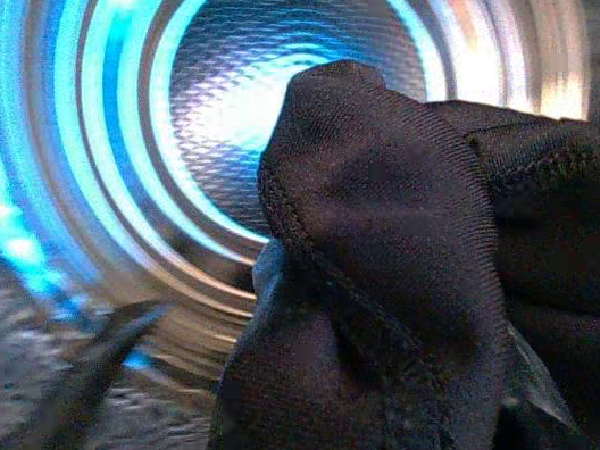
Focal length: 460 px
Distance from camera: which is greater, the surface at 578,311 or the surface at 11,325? The surface at 11,325
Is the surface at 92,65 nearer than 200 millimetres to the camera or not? No
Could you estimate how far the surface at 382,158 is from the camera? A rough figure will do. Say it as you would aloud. Sixty-five millimetres
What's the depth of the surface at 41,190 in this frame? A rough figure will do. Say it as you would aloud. Four hundred ten millimetres
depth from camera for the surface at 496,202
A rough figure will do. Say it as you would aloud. Sixty-nine millimetres
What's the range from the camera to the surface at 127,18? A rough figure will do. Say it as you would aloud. Four hundred fifty-five millimetres
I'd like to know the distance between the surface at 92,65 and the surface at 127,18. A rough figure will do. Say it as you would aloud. Fifty-nine millimetres
